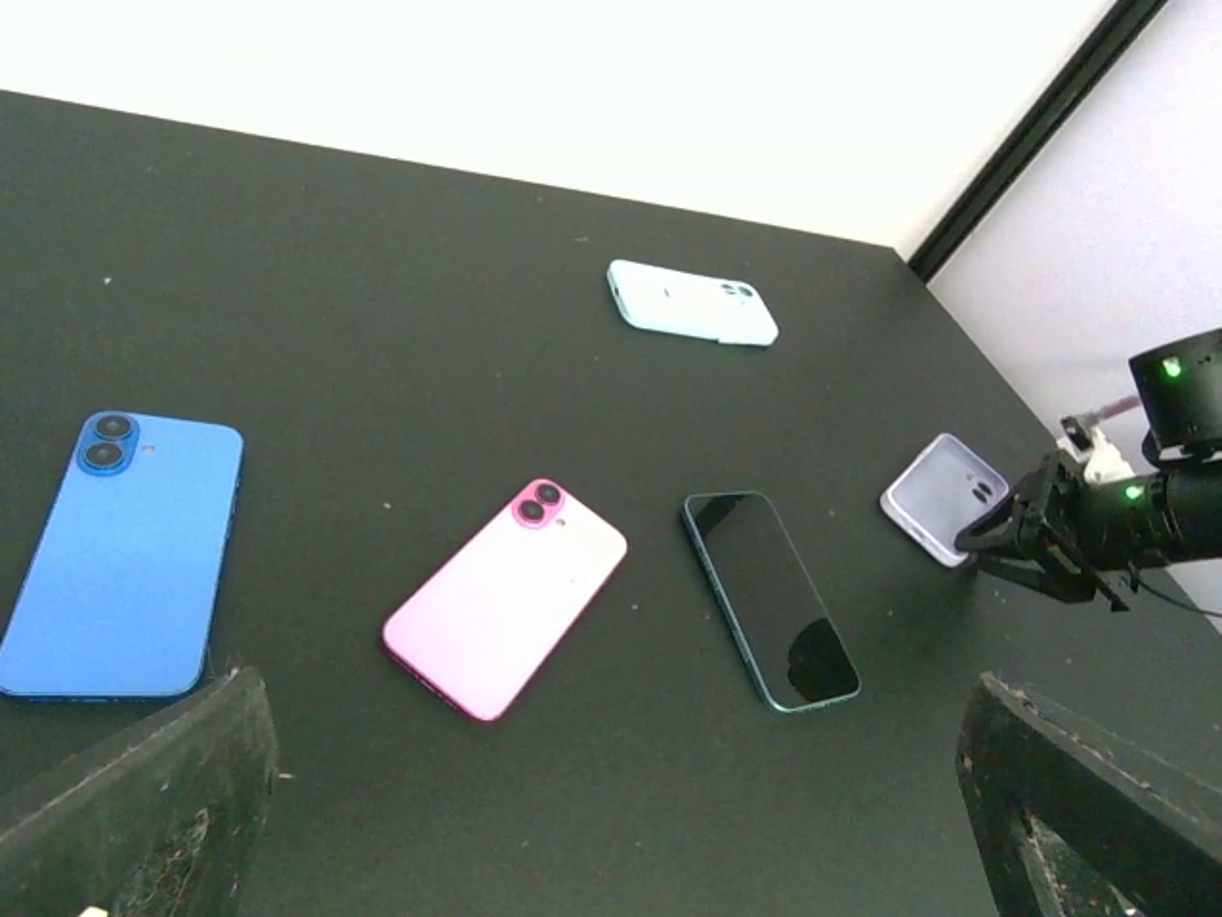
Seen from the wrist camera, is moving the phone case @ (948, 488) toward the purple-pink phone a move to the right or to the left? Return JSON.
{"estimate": "left"}

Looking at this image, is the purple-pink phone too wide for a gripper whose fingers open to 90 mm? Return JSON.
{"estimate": false}

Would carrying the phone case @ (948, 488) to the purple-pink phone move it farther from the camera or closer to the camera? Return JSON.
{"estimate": "closer"}

